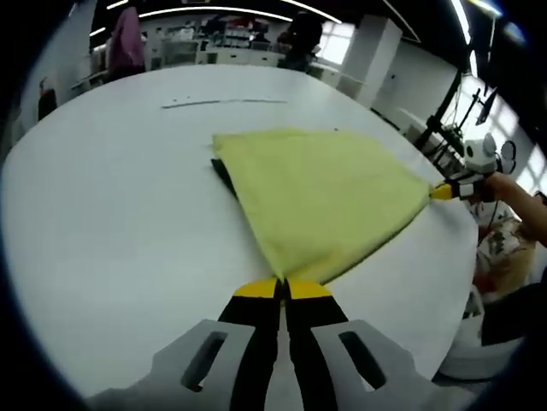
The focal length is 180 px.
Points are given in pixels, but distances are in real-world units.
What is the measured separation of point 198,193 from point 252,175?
0.060 meters

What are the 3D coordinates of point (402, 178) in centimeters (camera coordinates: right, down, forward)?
(23.0, -4.4, 28.8)

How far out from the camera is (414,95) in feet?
9.564

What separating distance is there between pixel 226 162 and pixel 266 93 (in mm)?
329

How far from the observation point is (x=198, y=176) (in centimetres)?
18.2

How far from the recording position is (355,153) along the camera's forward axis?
292 millimetres

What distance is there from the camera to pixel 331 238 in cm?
16.1

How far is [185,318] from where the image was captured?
0.310 ft

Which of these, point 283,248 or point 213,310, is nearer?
point 213,310

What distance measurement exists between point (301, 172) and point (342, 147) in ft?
0.421

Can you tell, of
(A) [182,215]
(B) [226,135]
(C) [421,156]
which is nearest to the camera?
(A) [182,215]

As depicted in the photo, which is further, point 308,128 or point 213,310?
point 308,128

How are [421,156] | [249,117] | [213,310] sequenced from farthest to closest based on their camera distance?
[421,156], [249,117], [213,310]

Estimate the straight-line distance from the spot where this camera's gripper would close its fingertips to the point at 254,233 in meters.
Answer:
0.041

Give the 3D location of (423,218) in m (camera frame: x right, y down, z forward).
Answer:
(0.241, 0.029, 0.238)

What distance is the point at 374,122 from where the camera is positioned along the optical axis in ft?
1.731

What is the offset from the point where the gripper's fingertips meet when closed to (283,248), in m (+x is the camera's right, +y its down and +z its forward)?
(0.004, -0.013, 0.018)

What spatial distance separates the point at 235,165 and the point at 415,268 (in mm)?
251

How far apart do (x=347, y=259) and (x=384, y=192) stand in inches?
5.59

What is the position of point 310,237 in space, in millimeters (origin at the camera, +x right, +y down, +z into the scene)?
(26, 31, 156)

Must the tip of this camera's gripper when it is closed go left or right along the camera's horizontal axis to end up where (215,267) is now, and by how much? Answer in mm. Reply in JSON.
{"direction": "left", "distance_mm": 48}

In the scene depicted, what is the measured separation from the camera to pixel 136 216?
0.132 meters

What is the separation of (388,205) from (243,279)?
0.207 metres

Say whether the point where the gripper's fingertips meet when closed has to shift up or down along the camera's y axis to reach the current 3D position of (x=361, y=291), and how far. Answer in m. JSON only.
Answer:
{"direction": "down", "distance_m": 0.031}

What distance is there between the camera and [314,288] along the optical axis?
95 mm

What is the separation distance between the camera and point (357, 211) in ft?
0.633

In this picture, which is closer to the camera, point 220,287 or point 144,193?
point 220,287
